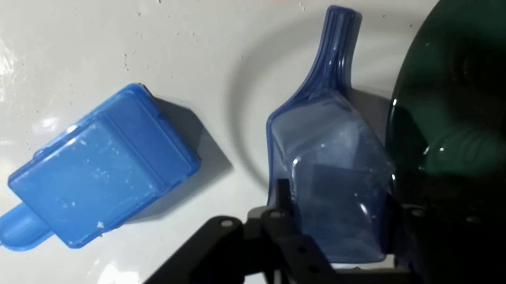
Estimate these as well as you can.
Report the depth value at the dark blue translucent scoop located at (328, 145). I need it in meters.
0.149 m
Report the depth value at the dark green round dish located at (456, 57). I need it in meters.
0.186 m
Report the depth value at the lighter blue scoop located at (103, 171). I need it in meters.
0.147 m
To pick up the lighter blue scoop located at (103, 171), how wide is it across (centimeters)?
4.9 cm
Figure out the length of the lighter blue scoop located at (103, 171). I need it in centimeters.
12.8 cm
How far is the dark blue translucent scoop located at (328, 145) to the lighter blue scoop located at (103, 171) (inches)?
4.1 in
